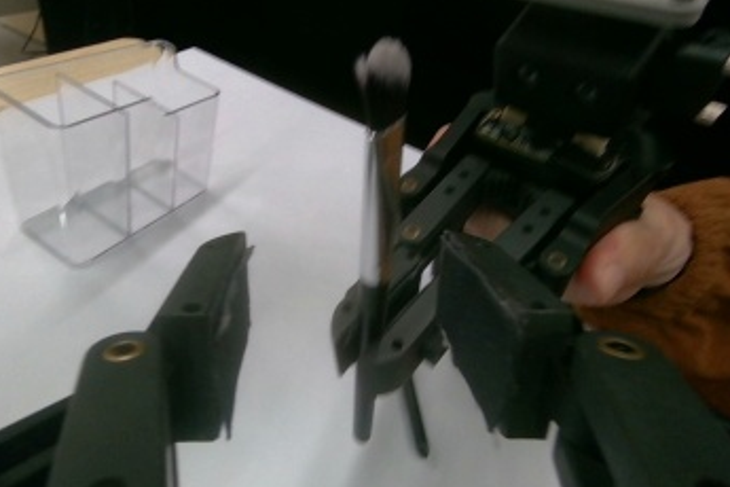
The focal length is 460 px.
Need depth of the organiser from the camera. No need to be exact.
around 24 cm
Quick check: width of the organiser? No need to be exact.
around 13 cm
